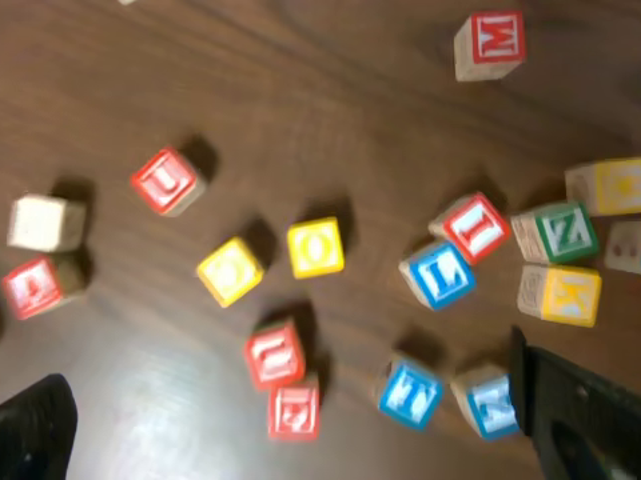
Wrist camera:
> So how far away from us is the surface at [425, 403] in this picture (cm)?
I'd estimate 26.5 centimeters.
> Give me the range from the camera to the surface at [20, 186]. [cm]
About 28.1 centimeters.
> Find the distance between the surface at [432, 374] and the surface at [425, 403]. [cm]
My estimate is 1.8 centimeters.
